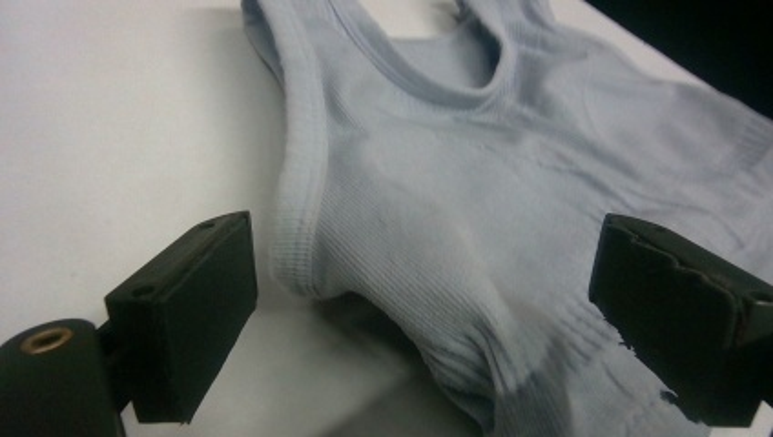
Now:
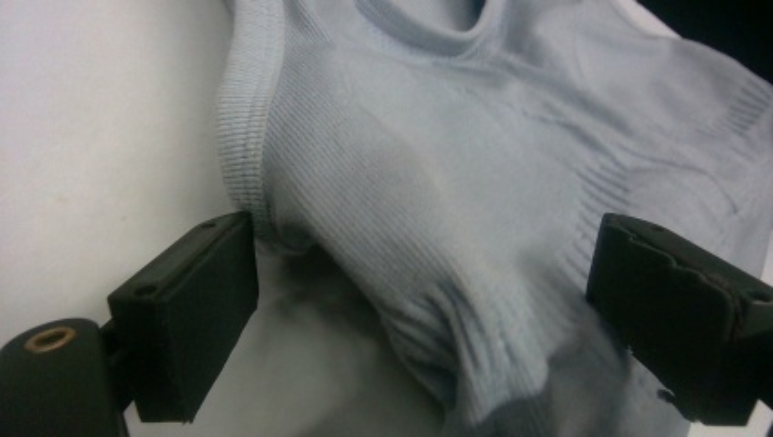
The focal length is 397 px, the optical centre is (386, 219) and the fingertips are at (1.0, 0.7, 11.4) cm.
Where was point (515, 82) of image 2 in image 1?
[529, 136]
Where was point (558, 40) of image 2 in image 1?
[568, 94]
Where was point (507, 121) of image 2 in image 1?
[524, 172]
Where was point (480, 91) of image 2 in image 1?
[498, 147]
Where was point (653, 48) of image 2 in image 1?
[659, 93]
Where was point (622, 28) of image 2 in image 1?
[628, 76]
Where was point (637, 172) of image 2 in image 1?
[645, 213]
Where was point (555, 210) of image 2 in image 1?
[572, 250]
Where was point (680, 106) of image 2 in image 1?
[688, 147]
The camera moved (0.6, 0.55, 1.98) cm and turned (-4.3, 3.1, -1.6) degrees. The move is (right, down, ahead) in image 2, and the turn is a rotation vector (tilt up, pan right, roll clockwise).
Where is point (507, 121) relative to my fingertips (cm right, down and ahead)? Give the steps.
Same point in image 1: (524, 172)
Lens distortion: small
Corrected for the turn = (524, 172) rotated by (4.3, -3.1, 1.6) degrees = (503, 146)
Shift in y = 146 − 121 = 25 px
Pixels from centre = 146 − 219 = -73 px
Depth = (focal length × move down − pixels from centre × move ahead) / shift = (397 × 0.55 − (-73) × 1.98) / 25 = (218.35 − (-144.54)) / 25 = 362.89 / 25 = 14.5 cm
Right of the camera = (x − centre x) × depth / focal length = (507 − 386) × 14.5 / 397 = 4.4 cm
Down from the camera = (y − centre y) × depth / focal length = (121 − 219) × 14.5 / 397 = -3.6 cm
Offset = (right, down, depth) − fingertips = (4.4, -3.6, 14.5) − (1.0, 0.7, 11.4) = (3.4, -4.3, 3.1) cm
Would the fingertips close on that exact spot? no
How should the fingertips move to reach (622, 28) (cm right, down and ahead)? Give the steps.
Same point in image 1: (628, 76)
Lens distortion: small
Corrected for the turn = (628, 76) rotated by (4.3, -3.1, 1.6) degrees = (610, 53)
Shift in y = 53 − 28 = 25 px
Pixels from centre = 53 − 219 = -166 px
Depth = (focal length × move down − pixels from centre × move ahead) / shift = (397 × 0.55 − (-166) × 1.98) / 25 = (218.35 − (-328.68)) / 25 = 547.03 / 25 = 21.9 cm
Right of the camera ≈ 13.2 cm
Down from the camera ≈ -10.7 cm
Offset = (right, down, depth) − fingertips = (13.2, -10.7, 21.9) − (1.0, 0.7, 11.4) = (12.2, -11.4, 10.5) cm
Would the fingertips close on that exact spot? no
